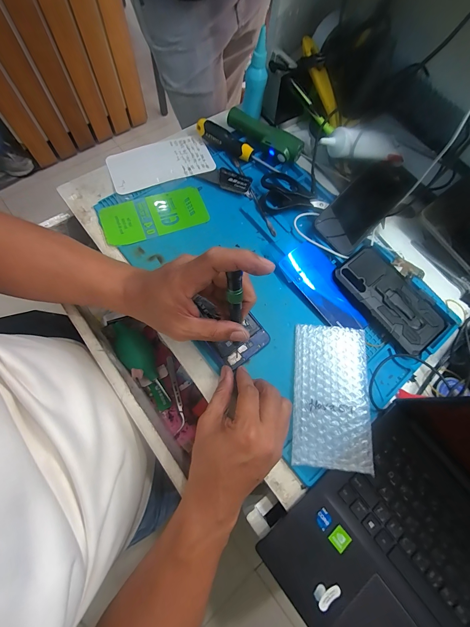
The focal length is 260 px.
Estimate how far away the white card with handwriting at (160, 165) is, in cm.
42.9
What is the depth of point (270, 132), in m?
0.419
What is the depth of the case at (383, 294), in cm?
36.8
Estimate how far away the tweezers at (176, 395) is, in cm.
41.7
